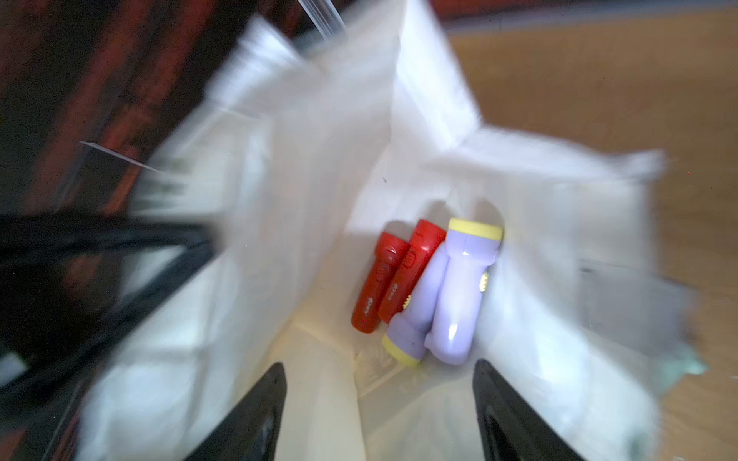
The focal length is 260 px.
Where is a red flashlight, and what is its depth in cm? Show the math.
Pixel: (390, 250)
Endpoints: (359, 330), (396, 237)
Size in the image = sqrt((396 - 359)^2 + (330 - 237)^2) = 100 px
Actual size: about 11.5 cm
Distance from the camera = focal length * actual size / size in the image = 260 * 11.5 / 100 = 29.9 cm
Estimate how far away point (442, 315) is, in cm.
23.5
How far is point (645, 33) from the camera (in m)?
0.294
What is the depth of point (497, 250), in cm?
22.4
